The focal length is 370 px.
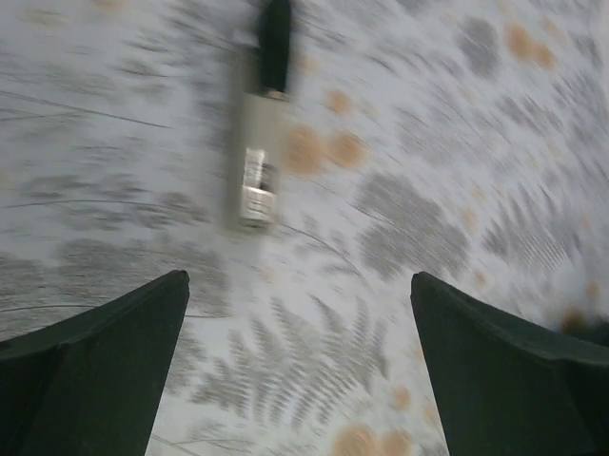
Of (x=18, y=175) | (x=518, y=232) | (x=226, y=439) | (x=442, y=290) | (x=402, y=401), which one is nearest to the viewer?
(x=442, y=290)

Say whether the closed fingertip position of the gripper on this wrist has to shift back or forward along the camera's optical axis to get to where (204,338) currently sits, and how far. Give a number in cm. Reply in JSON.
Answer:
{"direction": "forward", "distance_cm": 9.8}

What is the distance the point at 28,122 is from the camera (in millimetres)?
212

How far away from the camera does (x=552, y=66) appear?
1.334ft

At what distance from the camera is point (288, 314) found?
0.27m

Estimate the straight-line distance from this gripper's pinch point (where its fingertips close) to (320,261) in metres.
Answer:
0.14

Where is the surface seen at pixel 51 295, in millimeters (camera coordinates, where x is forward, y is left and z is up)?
(214, 149, -37)

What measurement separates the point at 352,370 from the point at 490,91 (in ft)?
0.98

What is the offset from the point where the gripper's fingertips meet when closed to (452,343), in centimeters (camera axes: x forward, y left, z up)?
(-4.0, -4.7, -1.4)

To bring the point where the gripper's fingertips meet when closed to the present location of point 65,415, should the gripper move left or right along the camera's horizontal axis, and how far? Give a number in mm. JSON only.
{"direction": "left", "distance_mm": 45}

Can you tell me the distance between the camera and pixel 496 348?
0.08 m

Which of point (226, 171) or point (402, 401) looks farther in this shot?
point (402, 401)

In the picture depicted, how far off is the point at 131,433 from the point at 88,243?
15.4 cm

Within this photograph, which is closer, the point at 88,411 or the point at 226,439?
the point at 88,411

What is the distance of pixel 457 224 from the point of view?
34.1 centimetres

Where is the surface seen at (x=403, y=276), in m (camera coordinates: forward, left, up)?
(0.315, -0.083, -0.037)

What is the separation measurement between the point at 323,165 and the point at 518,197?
22.3cm

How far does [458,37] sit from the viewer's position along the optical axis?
0.35 m

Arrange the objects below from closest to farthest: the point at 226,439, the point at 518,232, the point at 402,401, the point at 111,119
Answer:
1. the point at 111,119
2. the point at 226,439
3. the point at 402,401
4. the point at 518,232

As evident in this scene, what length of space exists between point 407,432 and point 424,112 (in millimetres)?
279

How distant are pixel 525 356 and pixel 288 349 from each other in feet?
0.70

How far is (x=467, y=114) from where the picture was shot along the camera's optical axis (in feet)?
1.15

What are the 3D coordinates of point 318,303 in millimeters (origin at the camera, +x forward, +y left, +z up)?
(282, -9, -54)

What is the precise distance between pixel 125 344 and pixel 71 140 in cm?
17.6

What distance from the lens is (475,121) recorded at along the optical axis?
35.6cm

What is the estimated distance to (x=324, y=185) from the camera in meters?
0.29
